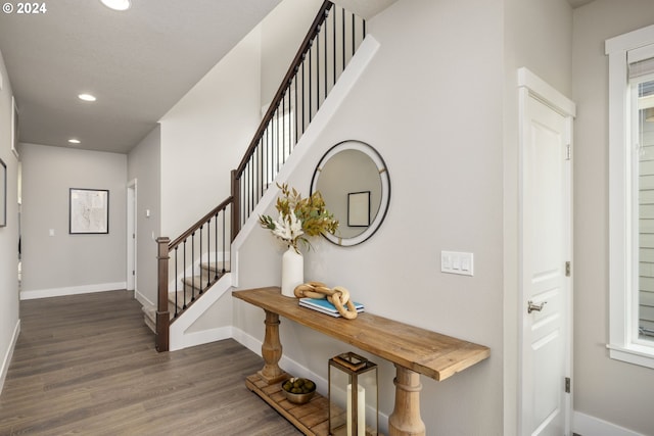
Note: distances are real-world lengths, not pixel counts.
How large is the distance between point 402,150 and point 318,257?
1.08 metres

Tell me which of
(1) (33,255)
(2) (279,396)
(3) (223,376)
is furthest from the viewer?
(1) (33,255)

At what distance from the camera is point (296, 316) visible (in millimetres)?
2205

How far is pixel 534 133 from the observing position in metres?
1.89

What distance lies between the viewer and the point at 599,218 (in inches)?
85.9

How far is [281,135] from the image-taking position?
204 inches

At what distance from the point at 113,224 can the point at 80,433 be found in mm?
5154

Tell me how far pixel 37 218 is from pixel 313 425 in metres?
6.28

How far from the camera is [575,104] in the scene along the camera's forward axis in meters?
2.24

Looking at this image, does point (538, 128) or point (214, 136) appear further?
point (214, 136)

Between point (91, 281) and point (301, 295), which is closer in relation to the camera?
point (301, 295)

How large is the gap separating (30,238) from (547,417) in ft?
24.4

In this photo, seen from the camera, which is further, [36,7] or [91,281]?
[91,281]

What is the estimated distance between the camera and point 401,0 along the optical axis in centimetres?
213

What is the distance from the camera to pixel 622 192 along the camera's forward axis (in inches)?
81.7

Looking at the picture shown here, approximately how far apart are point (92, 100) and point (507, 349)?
14.6ft

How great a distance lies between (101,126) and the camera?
484 cm

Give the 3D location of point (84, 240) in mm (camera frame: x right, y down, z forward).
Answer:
(-4397, 407, 6414)

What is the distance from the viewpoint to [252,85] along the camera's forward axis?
5.50m

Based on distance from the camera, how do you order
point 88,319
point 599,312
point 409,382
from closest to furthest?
point 409,382, point 599,312, point 88,319

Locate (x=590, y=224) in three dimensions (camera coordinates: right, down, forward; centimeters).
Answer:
(165, 4, 222)

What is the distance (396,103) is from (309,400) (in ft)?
6.83

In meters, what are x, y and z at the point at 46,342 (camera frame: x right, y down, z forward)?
(-3.09, 1.37, 3.90)
